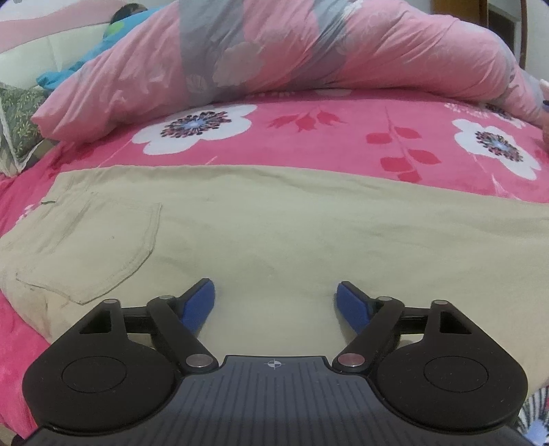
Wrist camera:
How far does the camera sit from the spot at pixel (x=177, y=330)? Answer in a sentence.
I'd say 7.5 cm.
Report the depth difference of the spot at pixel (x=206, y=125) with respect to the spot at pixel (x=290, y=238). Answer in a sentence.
The spot at pixel (x=206, y=125) sits 26.1 cm further back.
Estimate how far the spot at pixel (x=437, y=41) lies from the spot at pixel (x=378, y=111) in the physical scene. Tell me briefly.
Estimated: 28.6 cm.
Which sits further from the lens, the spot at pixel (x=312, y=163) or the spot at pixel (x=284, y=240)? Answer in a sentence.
My answer is the spot at pixel (x=312, y=163).
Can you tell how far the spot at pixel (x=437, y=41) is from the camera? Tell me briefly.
Looks like 40.4 cm.
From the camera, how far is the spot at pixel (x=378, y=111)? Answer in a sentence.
That's 45.5 cm.
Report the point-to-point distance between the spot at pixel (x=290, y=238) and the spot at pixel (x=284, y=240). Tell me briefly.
0.4 cm or so.
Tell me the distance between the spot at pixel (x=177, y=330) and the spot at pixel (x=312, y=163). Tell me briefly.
Straight line: 26.7 cm.
